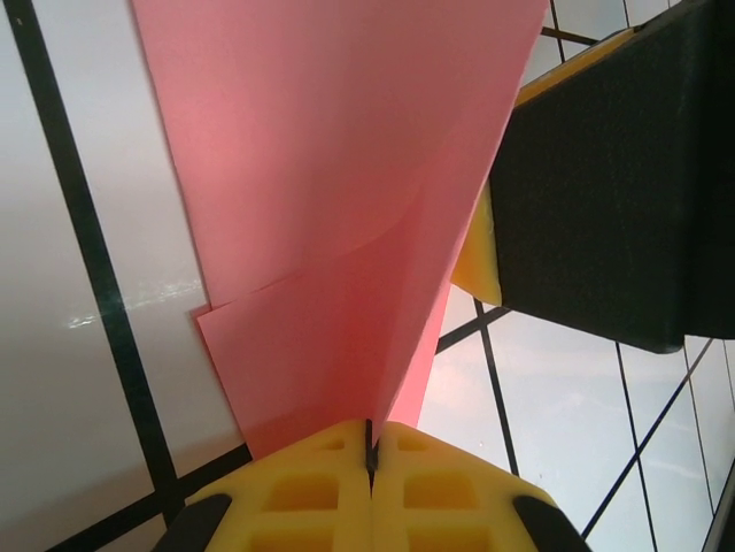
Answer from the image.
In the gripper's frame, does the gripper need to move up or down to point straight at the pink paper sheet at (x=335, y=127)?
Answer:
You'd move up.
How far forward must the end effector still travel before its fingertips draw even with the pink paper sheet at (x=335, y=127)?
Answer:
Something like 3.8 cm.
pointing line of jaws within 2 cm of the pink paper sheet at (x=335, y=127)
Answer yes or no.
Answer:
No.
